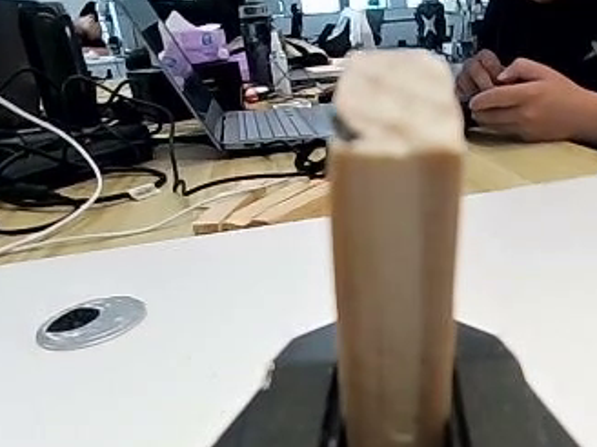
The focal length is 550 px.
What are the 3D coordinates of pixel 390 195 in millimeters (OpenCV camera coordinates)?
(9, -3, 55)

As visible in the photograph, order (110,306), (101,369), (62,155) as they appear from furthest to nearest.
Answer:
(62,155), (110,306), (101,369)

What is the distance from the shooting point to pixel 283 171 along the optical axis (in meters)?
0.646

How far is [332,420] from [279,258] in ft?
0.989

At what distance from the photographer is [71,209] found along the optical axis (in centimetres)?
59.7

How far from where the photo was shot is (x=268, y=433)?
0.203ft

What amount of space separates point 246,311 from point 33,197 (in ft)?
1.383

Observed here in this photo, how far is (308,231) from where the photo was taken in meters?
0.403

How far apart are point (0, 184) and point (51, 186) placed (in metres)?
0.048

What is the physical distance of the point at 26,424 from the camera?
0.829ft

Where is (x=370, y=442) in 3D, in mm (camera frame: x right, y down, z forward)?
(8, 27, 64)

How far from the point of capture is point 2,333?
1.121 feet

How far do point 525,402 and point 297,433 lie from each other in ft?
0.090

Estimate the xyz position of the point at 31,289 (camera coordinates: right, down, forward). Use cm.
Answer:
(-17.0, 4.5, 39.2)

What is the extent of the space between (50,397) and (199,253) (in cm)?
15.2

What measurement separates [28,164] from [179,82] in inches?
8.19

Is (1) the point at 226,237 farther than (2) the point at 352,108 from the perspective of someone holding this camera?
Yes

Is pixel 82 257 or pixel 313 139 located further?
pixel 313 139

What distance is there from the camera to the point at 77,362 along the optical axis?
11.56 inches

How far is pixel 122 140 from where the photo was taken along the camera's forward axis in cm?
80.1

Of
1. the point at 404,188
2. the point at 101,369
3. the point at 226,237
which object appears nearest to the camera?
the point at 404,188

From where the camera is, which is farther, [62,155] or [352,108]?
[62,155]

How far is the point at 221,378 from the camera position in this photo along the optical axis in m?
0.252
